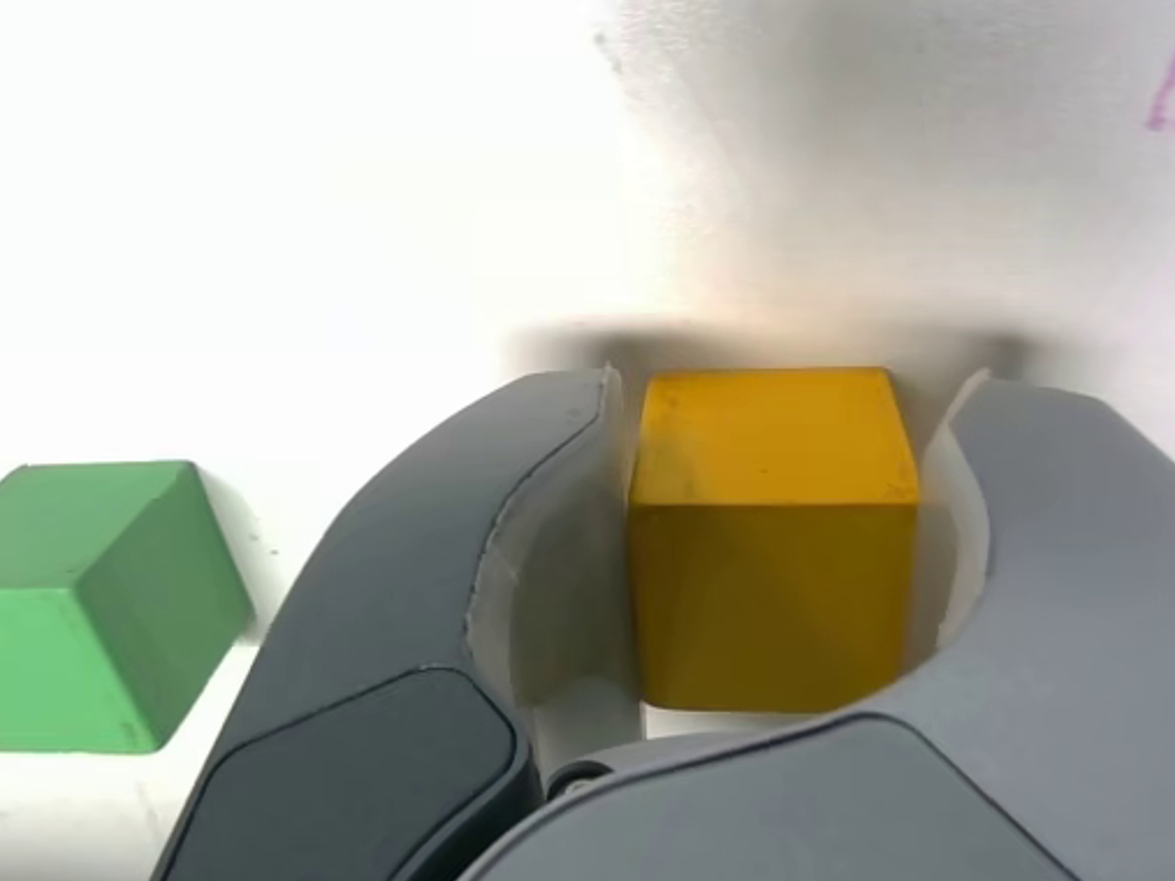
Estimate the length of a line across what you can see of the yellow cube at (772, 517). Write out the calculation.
Actual span ≈ 5.4 cm
Opposite edges: (772, 369), (772, 712)
Span in pixels = 712 − 369 = 343 px
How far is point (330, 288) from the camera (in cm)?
15.4
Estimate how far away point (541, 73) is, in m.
0.131
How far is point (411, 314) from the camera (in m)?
0.155
